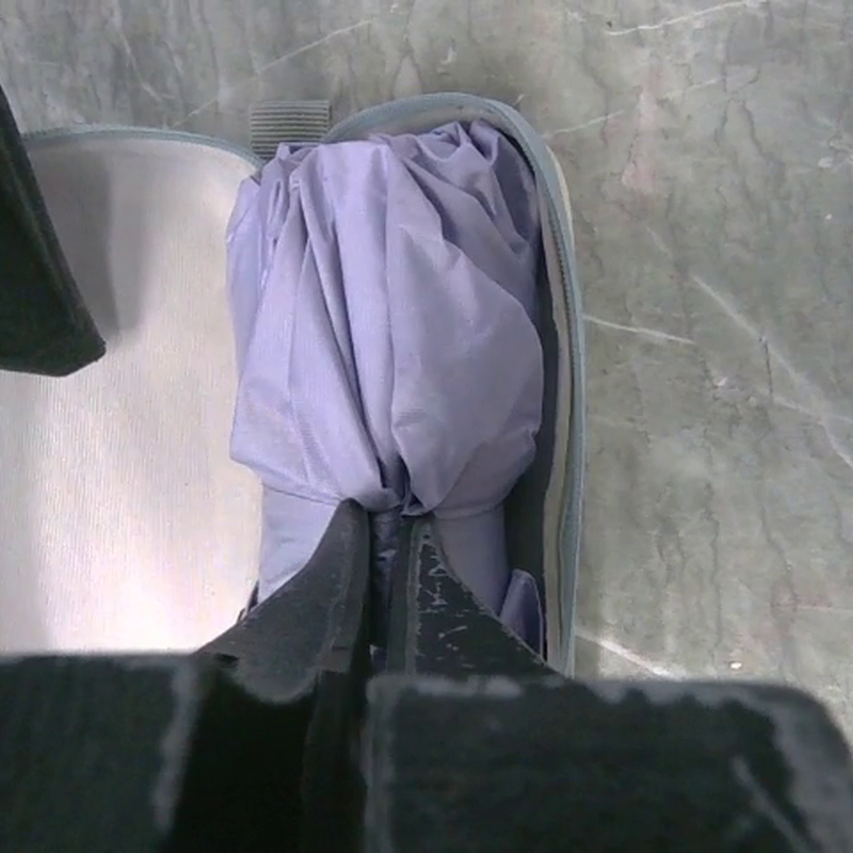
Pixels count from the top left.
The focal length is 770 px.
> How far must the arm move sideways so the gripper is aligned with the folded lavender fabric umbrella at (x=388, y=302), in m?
left: 0.001
